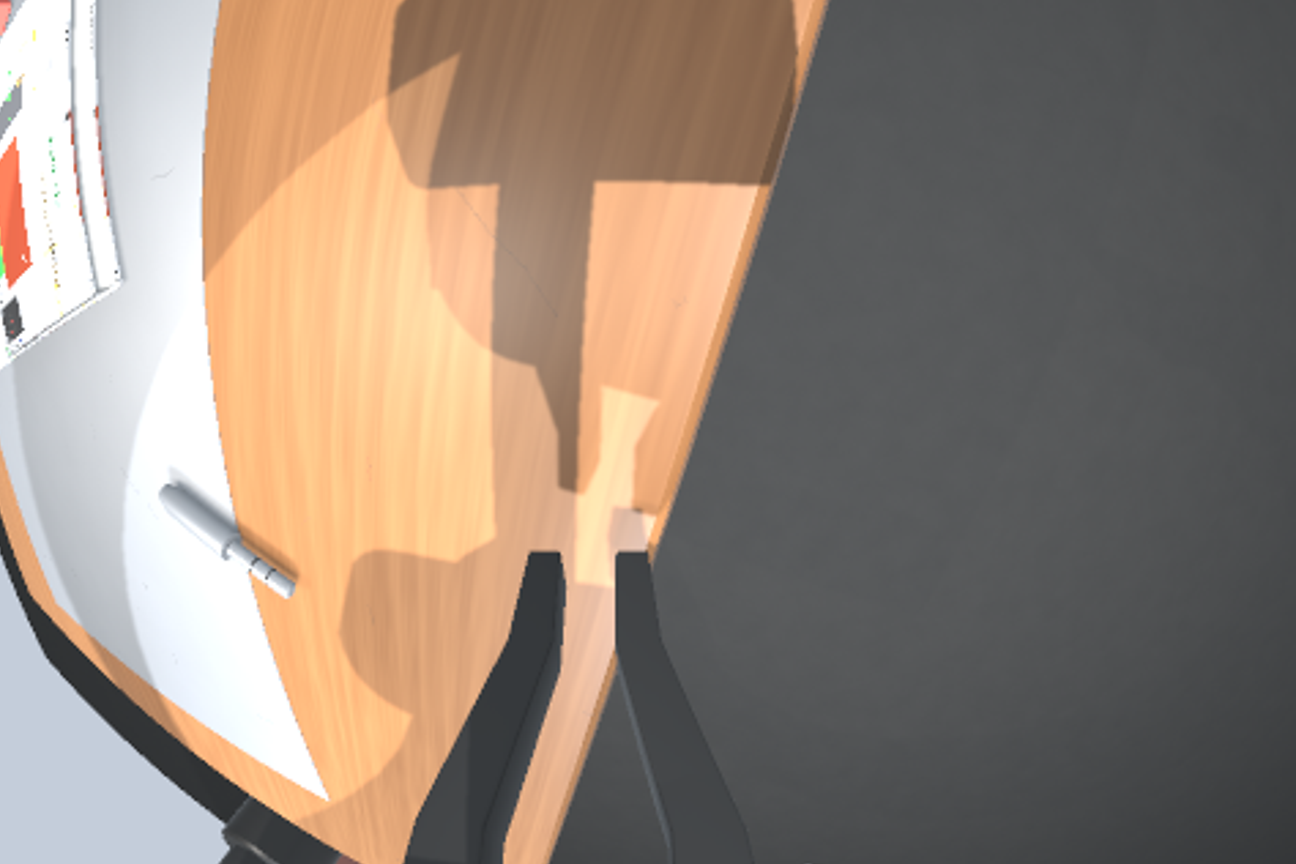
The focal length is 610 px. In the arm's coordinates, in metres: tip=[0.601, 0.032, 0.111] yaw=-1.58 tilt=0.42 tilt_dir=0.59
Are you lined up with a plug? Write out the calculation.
Plug: pixel (220, 537)
Going straight down, the gripper lands at: (613, 528)
Error right in the picture ~ -0.142 m
Error up in the picture ~ -0.023 m
Picture right, in the arm's axes = (cos(yaw), sin(yaw)) = (cos(-1.58), sin(-1.58)) = (-0.009, -1.000)
Picture up, in the arm's axes = (-sin(yaw), cos(yaw)) = (1.000, -0.009)
Move = error right * picture right + error up * picture up = -0.142 * (-0.009, -1.000) + (-0.023) * (1.000, -0.009) = (-0.022, 0.142) m
Goal = tip + move = (0.601, 0.032) + (-0.022, 0.142) = (0.579, 0.174) m
Length of the move = sqrt((-0.022)**2 + 0.142**2) = 0.144 m
Lined up (within 0.02 m)? 0.144 >= 0.02, so no
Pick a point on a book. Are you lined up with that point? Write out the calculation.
Book: pixel (50, 181)
Going straight down, the gripper lands at: (613, 528)
Error right in the picture ~ -0.217 m
Error up in the picture ~ 0.110 m
Picture right, in the arm's axes = (cos(yaw), sin(yaw)) = (cos(-1.58), sin(-1.58)) = (-0.009, -1.000)
Picture up, in the arm's axes = (-sin(yaw), cos(yaw)) = (1.000, -0.009)
Move = error right * picture right + error up * picture up = -0.217 * (-0.009, -1.000) + 0.110 * (1.000, -0.009) = (0.112, 0.216) m
Goal = tip + move = (0.601, 0.032) + (0.112, 0.216) = (0.713, 0.248) m
Length of the move = sqrt(0.112**2 + 0.216**2) = 0.243 m
Lined up (within 0.02 m)? 0.243 >= 0.02, so no
